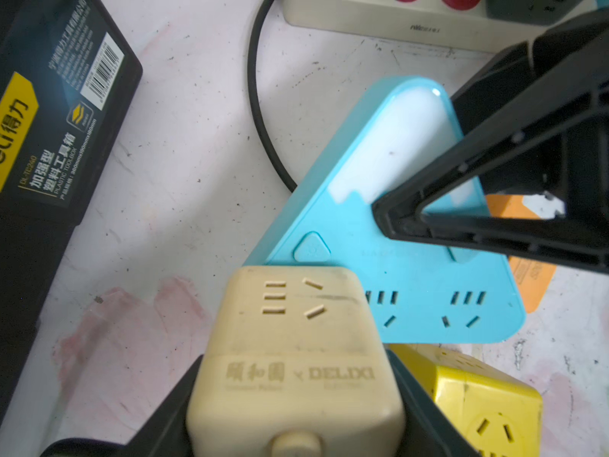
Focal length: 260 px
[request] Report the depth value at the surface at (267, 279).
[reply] 3.9 in
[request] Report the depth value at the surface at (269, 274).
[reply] 4.0 in
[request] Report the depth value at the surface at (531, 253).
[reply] 3.5 in
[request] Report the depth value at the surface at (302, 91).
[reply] 8.5 in
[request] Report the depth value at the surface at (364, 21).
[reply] 8.4 in
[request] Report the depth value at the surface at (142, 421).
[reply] 7.0 in
